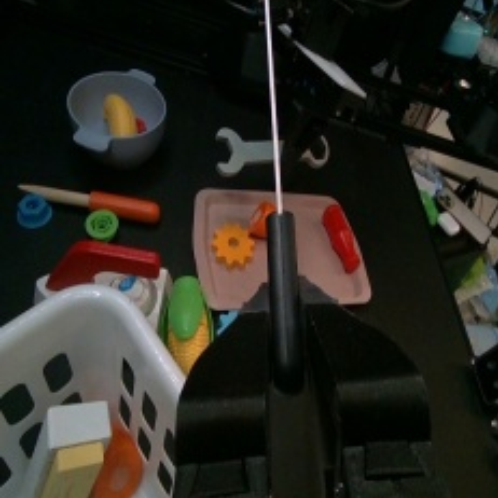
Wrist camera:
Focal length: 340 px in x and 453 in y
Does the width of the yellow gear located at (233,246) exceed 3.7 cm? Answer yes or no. yes
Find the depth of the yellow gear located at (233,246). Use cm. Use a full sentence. The yellow gear located at (233,246) has a depth from the camera of 40.8 cm.
